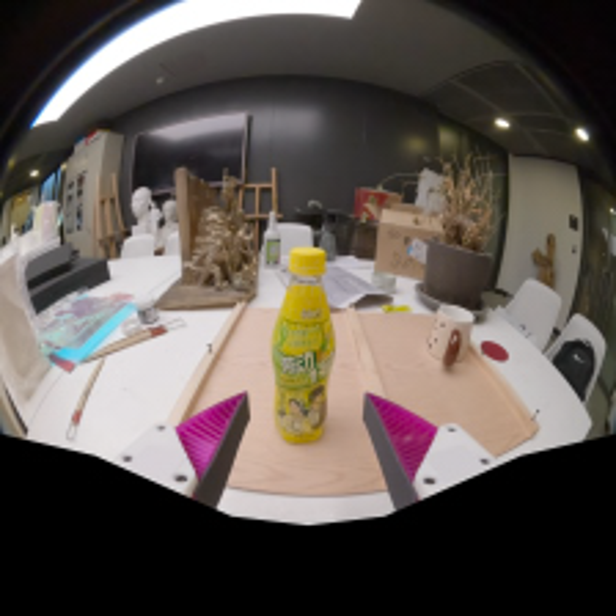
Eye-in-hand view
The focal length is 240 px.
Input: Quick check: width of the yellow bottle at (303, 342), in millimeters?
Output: 54 millimeters
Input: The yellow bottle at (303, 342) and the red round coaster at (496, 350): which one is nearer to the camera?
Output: the yellow bottle
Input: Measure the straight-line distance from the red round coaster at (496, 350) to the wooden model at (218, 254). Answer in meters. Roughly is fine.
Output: 0.77 meters
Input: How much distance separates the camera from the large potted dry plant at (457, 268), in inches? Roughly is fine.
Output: 23 inches
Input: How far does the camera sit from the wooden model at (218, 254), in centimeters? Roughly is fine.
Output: 61 centimeters
